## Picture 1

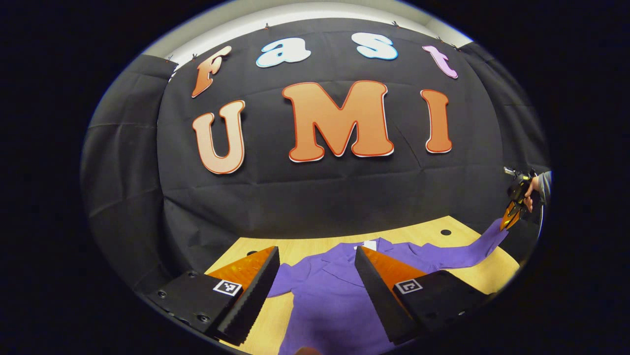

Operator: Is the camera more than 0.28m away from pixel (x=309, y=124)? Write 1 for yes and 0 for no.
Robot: 1
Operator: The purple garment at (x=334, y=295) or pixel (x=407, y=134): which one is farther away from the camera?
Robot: Looks like pixel (x=407, y=134).
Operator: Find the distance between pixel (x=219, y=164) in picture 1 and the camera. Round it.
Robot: Pixel (x=219, y=164) in picture 1 sits about 0.58m away.
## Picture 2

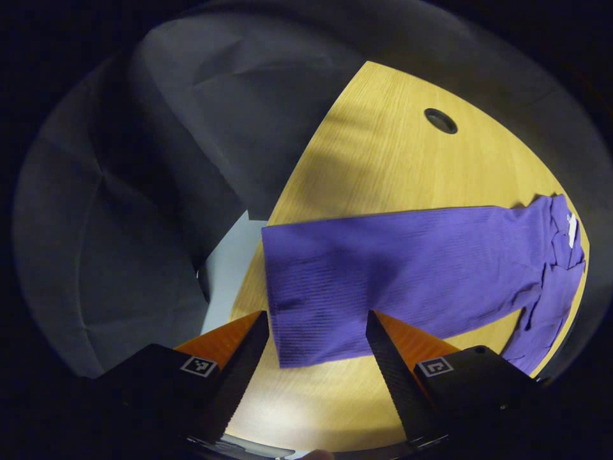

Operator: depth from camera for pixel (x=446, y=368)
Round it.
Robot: 0.05m or so.
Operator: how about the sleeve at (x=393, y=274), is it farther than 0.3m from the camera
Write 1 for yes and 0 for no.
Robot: 0
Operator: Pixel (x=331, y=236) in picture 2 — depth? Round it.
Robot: Maybe 0.16m.
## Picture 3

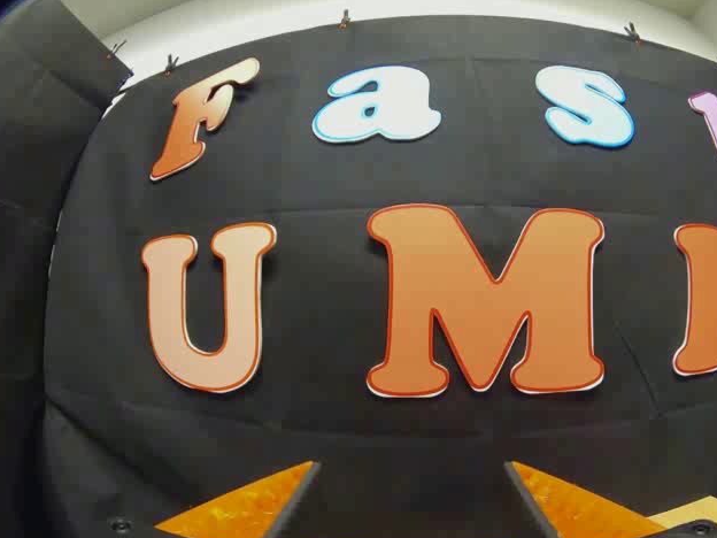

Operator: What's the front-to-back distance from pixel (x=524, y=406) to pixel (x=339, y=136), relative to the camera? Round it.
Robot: Roughly 0.14m farther from the camera.
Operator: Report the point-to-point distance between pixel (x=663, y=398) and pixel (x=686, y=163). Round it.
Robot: I get 0.53m.
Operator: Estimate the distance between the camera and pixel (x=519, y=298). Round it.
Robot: 0.51m or so.
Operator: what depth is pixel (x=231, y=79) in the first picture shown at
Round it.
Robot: The camera is 0.47m from pixel (x=231, y=79) in the first picture shown.
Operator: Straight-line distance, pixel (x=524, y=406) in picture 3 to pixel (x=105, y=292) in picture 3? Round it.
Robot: About 0.86m.
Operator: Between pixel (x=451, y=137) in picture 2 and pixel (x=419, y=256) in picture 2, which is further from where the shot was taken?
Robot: Farther: pixel (x=451, y=137) in picture 2
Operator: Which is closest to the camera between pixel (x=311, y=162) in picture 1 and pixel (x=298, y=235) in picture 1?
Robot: It looks like pixel (x=311, y=162) in picture 1 is nearer.
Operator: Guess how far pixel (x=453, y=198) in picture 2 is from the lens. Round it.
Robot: That's 0.18m.
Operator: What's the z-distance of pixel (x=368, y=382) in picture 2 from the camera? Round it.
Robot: I'd estimate 0.14m.
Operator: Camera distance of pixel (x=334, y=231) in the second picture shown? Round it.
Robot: Roughly 0.16m from the viewpoint.
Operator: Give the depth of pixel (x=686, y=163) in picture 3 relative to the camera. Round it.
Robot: 0.49m, roughly.
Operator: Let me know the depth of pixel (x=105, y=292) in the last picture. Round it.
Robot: Maybe 0.66m.
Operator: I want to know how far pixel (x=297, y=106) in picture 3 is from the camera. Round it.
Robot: Its depth is about 0.67m.
